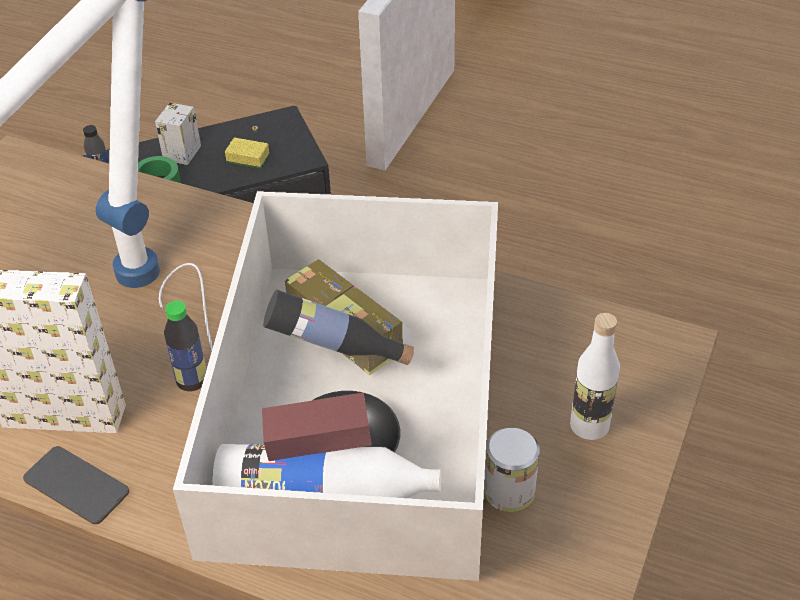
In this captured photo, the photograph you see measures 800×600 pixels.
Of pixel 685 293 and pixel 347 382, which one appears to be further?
pixel 685 293

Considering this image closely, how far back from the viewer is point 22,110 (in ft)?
12.412

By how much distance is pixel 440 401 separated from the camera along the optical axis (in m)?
1.773

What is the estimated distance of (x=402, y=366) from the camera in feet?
5.991

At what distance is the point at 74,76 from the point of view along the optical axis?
3.918 meters

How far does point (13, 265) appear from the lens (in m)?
2.018

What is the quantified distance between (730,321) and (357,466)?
177.6cm

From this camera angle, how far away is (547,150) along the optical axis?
11.719 feet

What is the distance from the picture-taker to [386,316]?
5.905ft

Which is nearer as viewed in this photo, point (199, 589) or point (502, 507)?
point (502, 507)

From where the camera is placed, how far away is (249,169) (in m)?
2.696

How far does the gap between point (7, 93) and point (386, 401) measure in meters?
0.726

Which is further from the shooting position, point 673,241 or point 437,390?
point 673,241

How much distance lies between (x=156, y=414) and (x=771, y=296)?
193.7 centimetres

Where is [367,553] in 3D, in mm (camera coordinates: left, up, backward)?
(44, -342, -1529)

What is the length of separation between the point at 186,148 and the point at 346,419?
4.346ft

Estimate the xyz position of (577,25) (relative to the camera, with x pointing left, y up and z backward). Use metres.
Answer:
(-0.639, 0.989, -4.078)
